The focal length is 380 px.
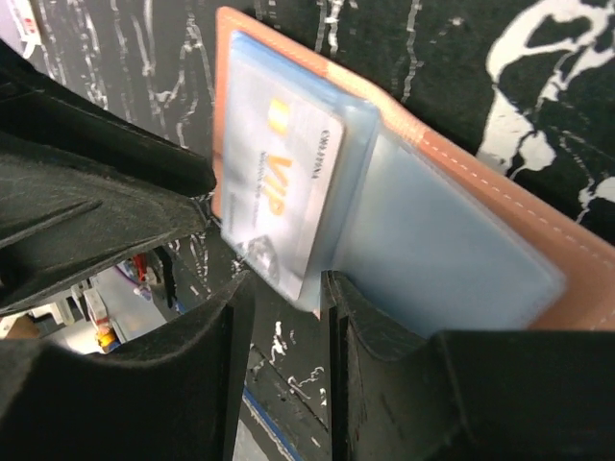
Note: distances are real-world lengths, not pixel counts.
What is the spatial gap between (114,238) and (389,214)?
9.8 centimetres

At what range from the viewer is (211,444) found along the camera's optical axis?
7.8cm

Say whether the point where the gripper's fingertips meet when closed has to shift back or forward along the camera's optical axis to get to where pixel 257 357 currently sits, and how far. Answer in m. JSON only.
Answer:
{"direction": "forward", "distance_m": 0.113}

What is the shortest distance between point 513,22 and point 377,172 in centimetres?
4.7

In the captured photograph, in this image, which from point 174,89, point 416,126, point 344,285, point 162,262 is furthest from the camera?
point 162,262

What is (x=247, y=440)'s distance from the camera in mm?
343

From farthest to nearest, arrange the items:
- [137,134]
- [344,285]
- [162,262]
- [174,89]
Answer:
[162,262] → [174,89] → [137,134] → [344,285]

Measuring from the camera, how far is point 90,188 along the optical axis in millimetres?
123

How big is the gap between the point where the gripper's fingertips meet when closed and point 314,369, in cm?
7.6

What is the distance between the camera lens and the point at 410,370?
4.4cm

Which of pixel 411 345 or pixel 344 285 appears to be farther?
pixel 344 285

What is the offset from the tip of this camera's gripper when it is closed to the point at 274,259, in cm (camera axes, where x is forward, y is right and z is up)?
(1.5, -0.7, 0.6)

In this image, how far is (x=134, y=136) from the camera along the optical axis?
0.482 ft

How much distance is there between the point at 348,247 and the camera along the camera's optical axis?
130 millimetres

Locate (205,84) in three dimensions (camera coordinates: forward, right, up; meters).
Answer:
(0.181, -0.050, 0.072)

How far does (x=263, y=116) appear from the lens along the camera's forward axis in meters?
0.133

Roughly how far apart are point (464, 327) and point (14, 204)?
0.469ft

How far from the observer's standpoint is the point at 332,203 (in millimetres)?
127

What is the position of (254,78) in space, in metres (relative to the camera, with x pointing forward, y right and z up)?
(0.129, -0.018, 0.053)

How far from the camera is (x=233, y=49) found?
0.440 ft

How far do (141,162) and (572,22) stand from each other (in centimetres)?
14.4

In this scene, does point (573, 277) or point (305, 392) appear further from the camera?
point (305, 392)

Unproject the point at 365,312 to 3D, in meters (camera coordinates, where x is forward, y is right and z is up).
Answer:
(0.097, 0.015, -0.020)

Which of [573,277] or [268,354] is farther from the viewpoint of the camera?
[268,354]

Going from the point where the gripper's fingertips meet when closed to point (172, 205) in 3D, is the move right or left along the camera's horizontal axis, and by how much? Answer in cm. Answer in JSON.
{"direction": "left", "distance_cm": 3.9}

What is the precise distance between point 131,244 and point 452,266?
111 mm
